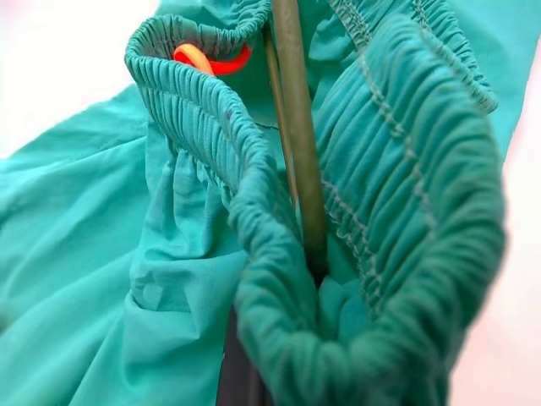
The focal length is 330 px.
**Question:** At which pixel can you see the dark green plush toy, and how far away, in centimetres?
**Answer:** I don't see the dark green plush toy anywhere in the frame.

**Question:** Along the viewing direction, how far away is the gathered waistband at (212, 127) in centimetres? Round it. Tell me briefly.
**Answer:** 8 centimeters, roughly.

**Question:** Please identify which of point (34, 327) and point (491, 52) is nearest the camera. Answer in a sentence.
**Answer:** That would be point (34, 327).

